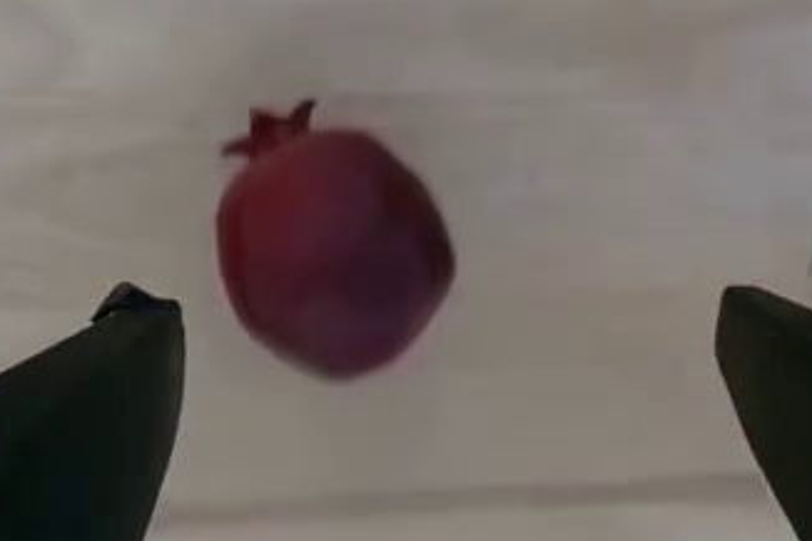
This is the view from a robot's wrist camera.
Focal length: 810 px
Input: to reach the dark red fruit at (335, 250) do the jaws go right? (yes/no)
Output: No.
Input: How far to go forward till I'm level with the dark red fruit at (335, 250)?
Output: That'd be 0.036 m.
